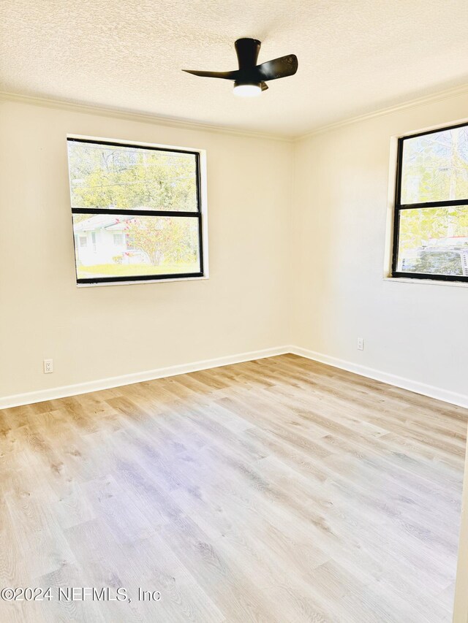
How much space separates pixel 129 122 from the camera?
12.7 ft

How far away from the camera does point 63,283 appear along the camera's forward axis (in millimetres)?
3717

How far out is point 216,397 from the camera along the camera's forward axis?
376 centimetres

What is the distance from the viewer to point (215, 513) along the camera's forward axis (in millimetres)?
2148

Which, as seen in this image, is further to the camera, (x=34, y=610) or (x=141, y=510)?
(x=141, y=510)

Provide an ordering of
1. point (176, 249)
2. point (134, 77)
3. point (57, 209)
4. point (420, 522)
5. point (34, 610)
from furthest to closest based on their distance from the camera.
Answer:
point (176, 249), point (57, 209), point (134, 77), point (420, 522), point (34, 610)

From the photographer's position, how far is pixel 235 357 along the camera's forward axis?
4.85 metres

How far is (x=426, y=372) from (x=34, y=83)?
3941mm

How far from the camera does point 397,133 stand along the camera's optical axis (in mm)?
3795

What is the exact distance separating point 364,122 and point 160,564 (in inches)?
158

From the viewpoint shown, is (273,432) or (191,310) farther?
(191,310)

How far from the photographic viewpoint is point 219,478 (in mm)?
2475

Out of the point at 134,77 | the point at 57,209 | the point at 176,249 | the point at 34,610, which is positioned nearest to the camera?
the point at 34,610

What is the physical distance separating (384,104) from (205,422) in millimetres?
3134

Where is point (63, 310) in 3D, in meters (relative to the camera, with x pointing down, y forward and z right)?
(-0.01, 3.75, -1.51)

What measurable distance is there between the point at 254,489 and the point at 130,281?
243 centimetres

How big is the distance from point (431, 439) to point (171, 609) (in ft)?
6.91

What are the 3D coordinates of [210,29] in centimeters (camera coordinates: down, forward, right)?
(-156, 234, -13)

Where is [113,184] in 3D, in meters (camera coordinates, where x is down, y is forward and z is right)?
(-1.18, 3.90, -1.11)

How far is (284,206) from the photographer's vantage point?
5000 millimetres

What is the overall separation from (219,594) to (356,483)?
1076 millimetres

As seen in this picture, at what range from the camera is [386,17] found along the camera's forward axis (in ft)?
7.30

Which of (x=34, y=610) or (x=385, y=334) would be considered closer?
(x=34, y=610)
